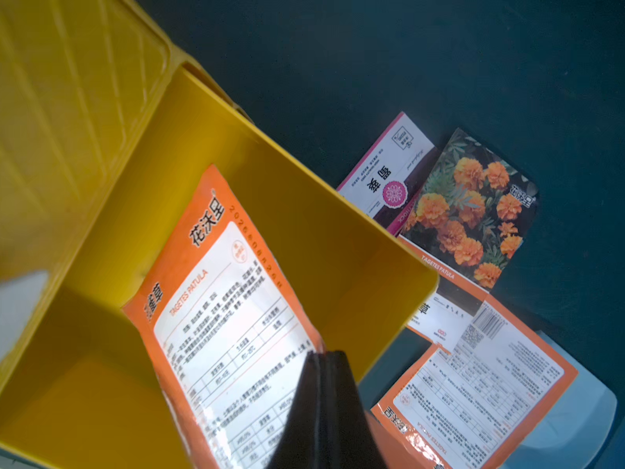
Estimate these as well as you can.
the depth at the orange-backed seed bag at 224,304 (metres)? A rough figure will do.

About 0.13 metres.

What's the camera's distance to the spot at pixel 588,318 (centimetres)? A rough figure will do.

About 29 centimetres.

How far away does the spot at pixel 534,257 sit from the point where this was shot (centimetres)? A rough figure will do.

About 27 centimetres.

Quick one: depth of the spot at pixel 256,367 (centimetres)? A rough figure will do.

About 12 centimetres.

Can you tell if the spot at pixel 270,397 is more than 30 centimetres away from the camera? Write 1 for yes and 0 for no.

0

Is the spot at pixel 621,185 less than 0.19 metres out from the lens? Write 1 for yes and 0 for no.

0

